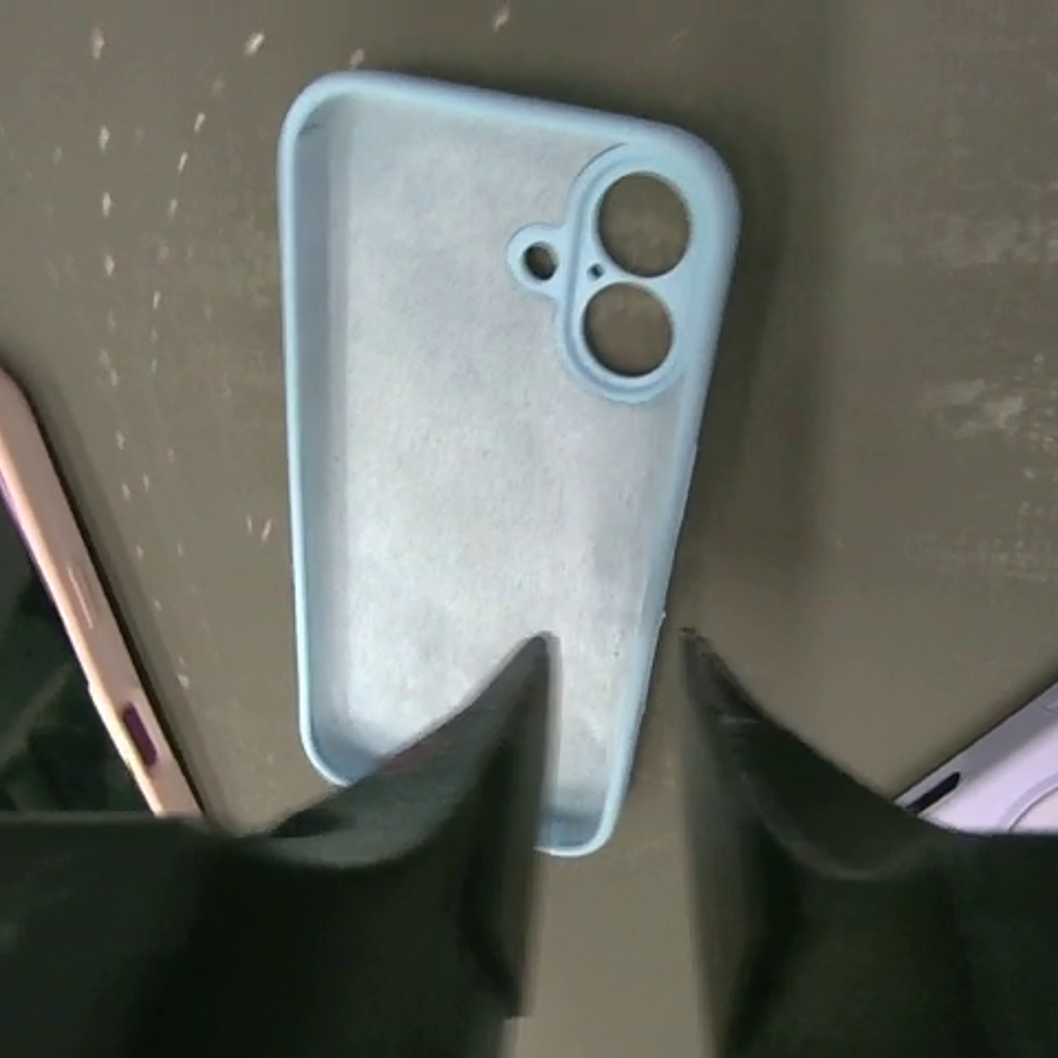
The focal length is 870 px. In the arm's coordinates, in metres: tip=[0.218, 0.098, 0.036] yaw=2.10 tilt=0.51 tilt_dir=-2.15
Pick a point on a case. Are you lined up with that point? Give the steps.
Case: pixel (490, 483)
Going straight down, the gripper lands at: (646, 595)
Error right in the picture ≈ -0.031 m
Error up in the picture ≈ 0.020 m
Picture right, in the arm's axes = (cos(yaw), sin(yaw)) = (cos(2.10), sin(2.10)) = (-0.505, 0.863)
Picture up, in the arm's axes = (-sin(yaw), cos(yaw)) = (-0.863, -0.505)
Move = error right × picture right + error up × picture up = -0.031 × (-0.505, 0.863) + 0.020 × (-0.863, -0.505) = (-0.002, -0.037) m
New position = tip + move = (0.218, 0.098) + (-0.002, -0.037) = (0.216, 0.061) m
Length of the move = √((-0.002)² + (-0.037)²) = 0.037 m
Lined up (within 0.02 m)? 0.037 ≥ 0.02, so no
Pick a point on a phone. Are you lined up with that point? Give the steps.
Phone: pixel (45, 717)
Going straight down, the gripper lands at: (646, 595)
Error right in the picture ≈ -0.154 m
Error up in the picture ≈ -0.052 m
Picture right, in the arm's axes = (cos(yaw), sin(yaw)) = (cos(2.10), sin(2.10)) = (-0.505, 0.863)
Picture up, in the arm's axes = (-sin(yaw), cos(yaw)) = (-0.863, -0.505)
Move = error right × picture right + error up × picture up = -0.154 × (-0.505, 0.863) + (-0.052) × (-0.863, -0.505) = (0.123, -0.107) m
New position = tip + move = (0.218, 0.098) + (0.123, -0.107) = (0.341, -0.009) m
Length of the move = √(0.123² + (-0.107)²) = 0.163 m
Lined up (within 0.02 m)? 0.163 ≥ 0.02, so no
